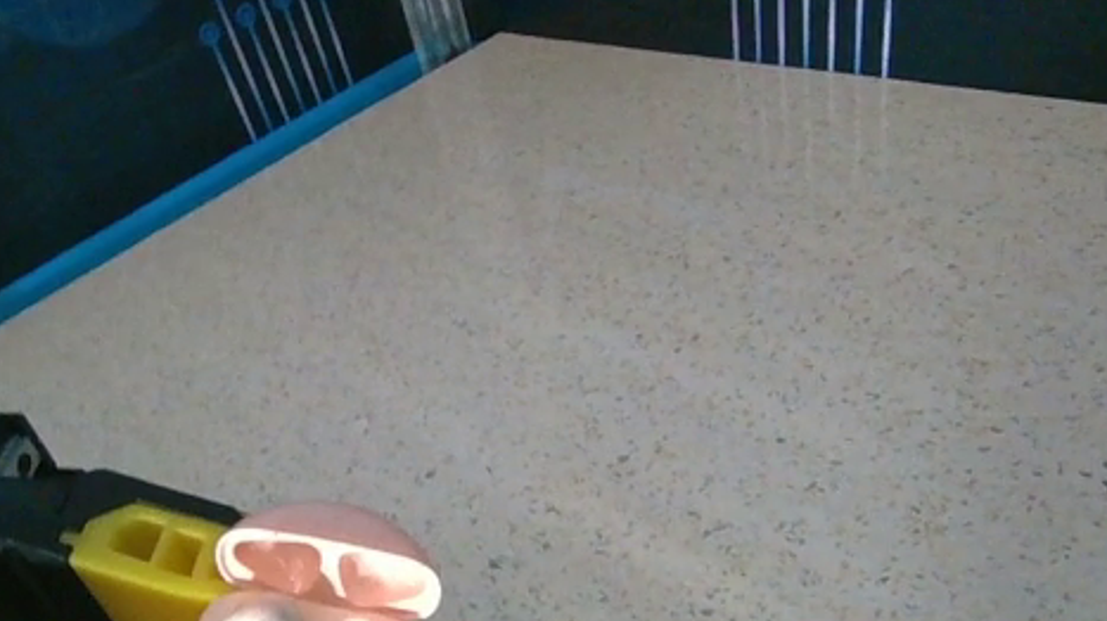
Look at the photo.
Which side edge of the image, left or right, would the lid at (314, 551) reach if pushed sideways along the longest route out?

right

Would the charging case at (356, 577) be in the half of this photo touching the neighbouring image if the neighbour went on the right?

no

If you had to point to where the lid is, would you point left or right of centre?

left

